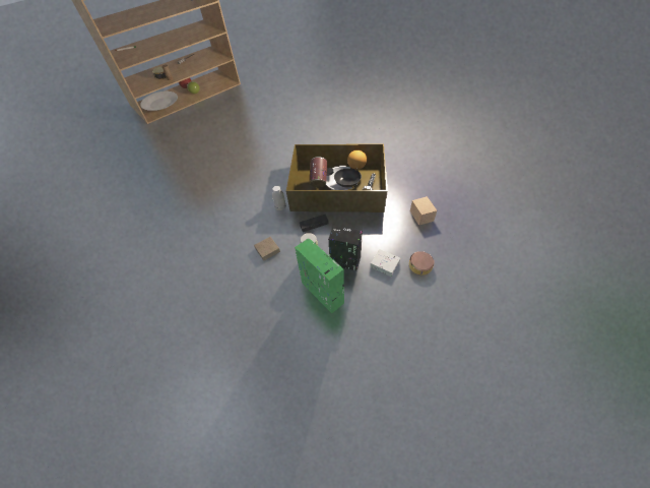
Tell me if the can at (421, 262) is nearer to the camera than 60 cm. no
What distance is the box at (423, 210) from the camera at? approx. 128 cm
The spot at (39, 475) vs the spot at (346, 180), which is nearer the lens? the spot at (39, 475)
Can you tell how far the spot at (54, 359) is from the camera? approx. 106 cm
is the spot at (338, 161) nearer to camera compared to the spot at (470, 324) no
how far apart the spot at (370, 160) and the box at (423, 210) approx. 40 cm
The spot at (322, 160) — depth? approx. 139 cm
